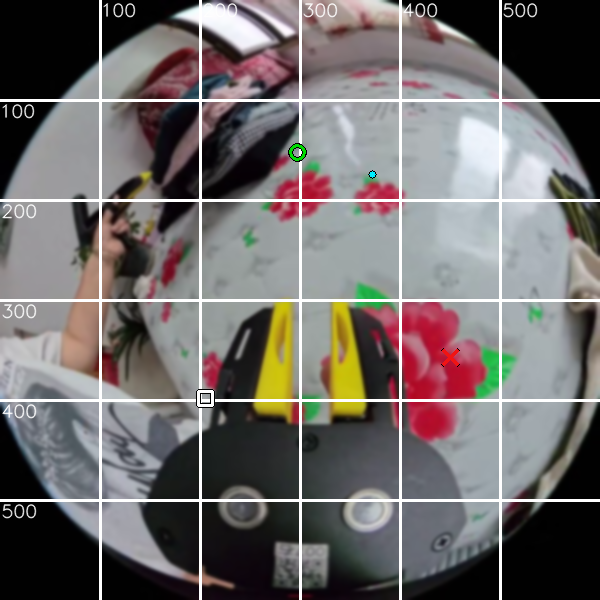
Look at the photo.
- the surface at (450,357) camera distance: 178 mm
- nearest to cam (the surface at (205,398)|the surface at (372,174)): The surface at (372,174)
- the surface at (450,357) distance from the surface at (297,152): 616 mm
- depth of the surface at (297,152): 412 mm
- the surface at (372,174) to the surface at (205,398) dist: 637 mm
